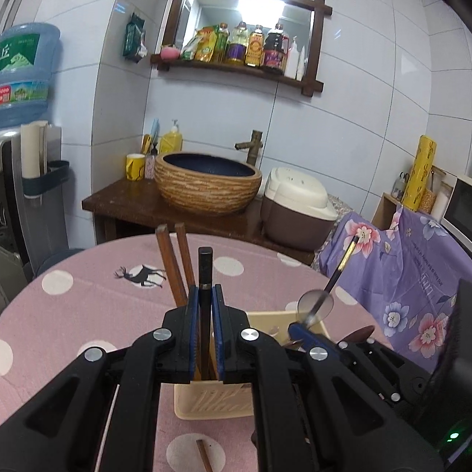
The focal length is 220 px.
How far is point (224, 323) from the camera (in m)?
0.09
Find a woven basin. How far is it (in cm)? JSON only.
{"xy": [203, 184], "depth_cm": 62.0}
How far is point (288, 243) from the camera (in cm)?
61.1
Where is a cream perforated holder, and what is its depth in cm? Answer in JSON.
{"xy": [201, 399], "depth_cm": 15.6}
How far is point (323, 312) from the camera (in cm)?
18.4
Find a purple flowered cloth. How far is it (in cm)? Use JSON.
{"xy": [389, 276], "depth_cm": 58.8}
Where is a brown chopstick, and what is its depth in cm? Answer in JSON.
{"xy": [181, 233], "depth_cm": 17.2}
